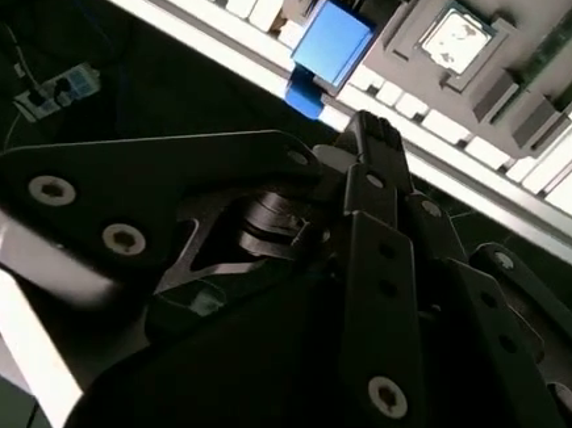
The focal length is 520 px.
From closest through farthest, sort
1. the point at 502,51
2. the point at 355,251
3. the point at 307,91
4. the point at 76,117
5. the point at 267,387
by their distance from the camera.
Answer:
the point at 267,387
the point at 355,251
the point at 307,91
the point at 502,51
the point at 76,117

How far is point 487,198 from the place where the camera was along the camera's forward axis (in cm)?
40.1

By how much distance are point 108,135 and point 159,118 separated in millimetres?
153

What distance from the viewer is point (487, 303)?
9.2 centimetres

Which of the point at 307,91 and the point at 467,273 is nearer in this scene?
the point at 467,273

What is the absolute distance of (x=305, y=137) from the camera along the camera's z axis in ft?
4.26

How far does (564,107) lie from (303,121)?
972 millimetres

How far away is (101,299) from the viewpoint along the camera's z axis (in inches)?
2.90

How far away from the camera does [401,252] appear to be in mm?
97

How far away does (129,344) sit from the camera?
7.7 cm

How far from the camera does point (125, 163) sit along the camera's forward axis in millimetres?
89

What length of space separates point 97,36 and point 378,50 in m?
1.06

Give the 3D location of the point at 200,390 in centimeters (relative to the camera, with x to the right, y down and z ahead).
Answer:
(-1.0, 2.1, 6.5)

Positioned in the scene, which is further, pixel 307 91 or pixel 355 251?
pixel 307 91

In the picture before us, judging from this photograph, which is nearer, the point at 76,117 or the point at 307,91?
the point at 307,91

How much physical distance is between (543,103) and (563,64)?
27mm

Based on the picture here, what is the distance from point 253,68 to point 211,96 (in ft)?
3.07

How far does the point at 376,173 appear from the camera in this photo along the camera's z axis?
127 mm

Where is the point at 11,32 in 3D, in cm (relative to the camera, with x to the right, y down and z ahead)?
(-64.2, -42.8, 123.0)

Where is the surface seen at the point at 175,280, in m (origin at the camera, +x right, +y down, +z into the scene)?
(-0.021, 0.013, 0.103)

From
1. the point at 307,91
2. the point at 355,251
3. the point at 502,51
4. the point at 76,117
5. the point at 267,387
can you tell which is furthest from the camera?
the point at 76,117

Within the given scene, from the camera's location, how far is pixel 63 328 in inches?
2.92

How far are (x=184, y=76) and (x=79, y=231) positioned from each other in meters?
1.24
